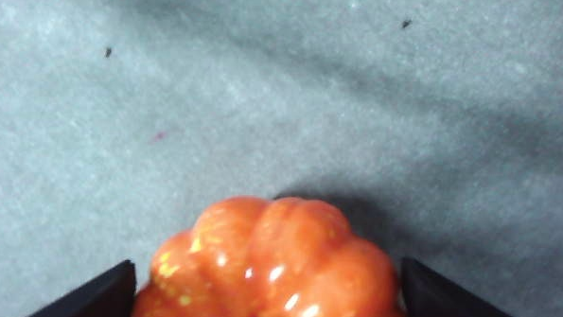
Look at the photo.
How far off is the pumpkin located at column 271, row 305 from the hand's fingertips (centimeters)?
It measures 2.8 centimeters.
